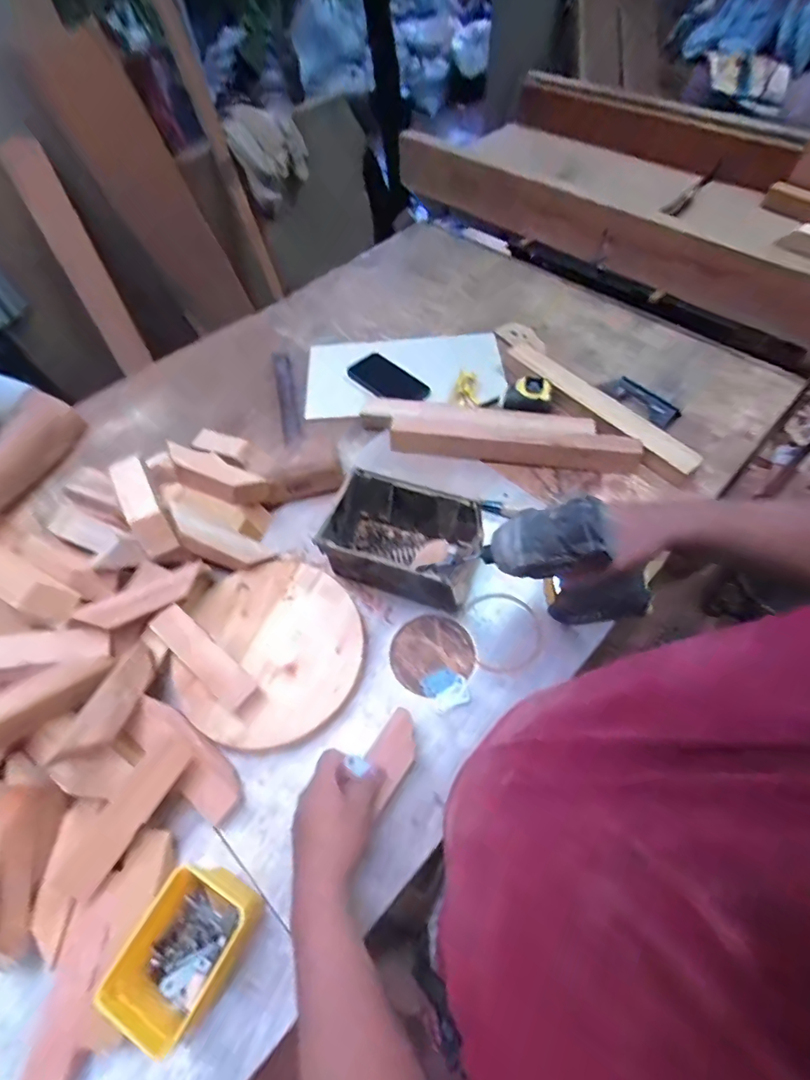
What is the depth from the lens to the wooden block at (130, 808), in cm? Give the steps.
Edges: (179, 736), (62, 895)
Real size across the view ≈ 21.2 cm
Size in the image = √((179 - 62)² + (895 - 736)²) = 197 px
Focal length ≈ 470 px
Depth = focal length × real size / size in the image = 470 × 21.2 / 197 = 50.6 cm
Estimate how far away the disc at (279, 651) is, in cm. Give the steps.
Edges: (171, 665), (363, 665)
Real size across the view ≈ 24.8 cm
Size in the image = 363 - 171 = 192 px
Depth = focal length × real size / size in the image = 470 × 24.8 / 192 = 60.7 cm
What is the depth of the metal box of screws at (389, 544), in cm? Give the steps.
Edges: (322, 524), (473, 575)
Real size across the view ≈ 22.1 cm
Size in the image = √((473 - 322)² + (575 - 524)²) = 159 px
Depth = focal length × real size / size in the image = 470 × 22.1 / 159 = 65.3 cm
